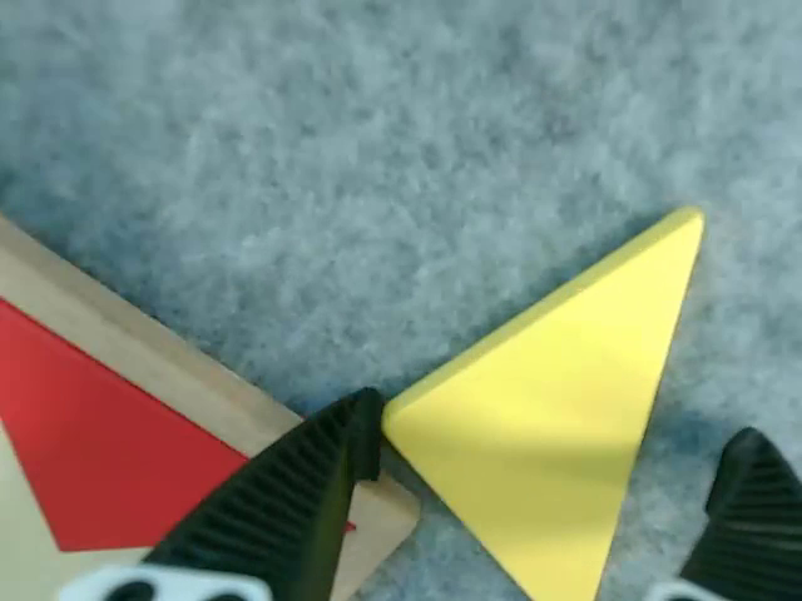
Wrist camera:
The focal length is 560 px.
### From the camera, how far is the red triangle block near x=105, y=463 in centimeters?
11.6 cm

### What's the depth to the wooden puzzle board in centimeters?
10.6 cm

